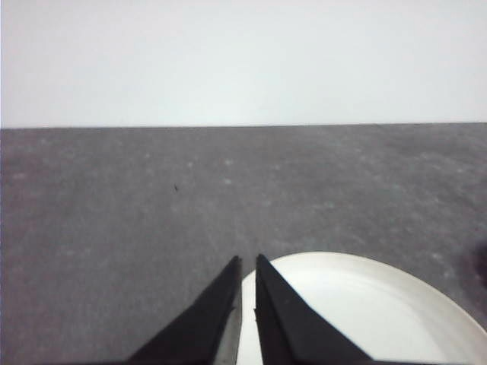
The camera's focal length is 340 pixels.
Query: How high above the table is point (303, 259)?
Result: It's 2.1 cm up.
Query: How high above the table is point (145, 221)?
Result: Its height is 0.0 cm.
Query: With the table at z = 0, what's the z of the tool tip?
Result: I'd estimate 14.7 cm.
